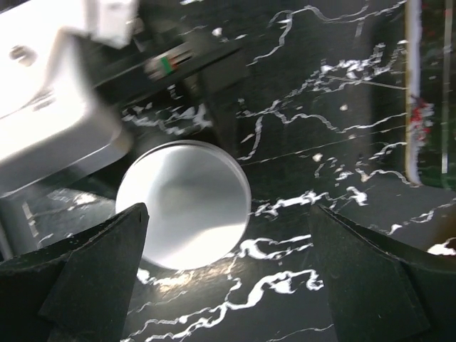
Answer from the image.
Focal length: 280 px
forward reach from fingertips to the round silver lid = 1 inch.
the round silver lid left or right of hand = Left.
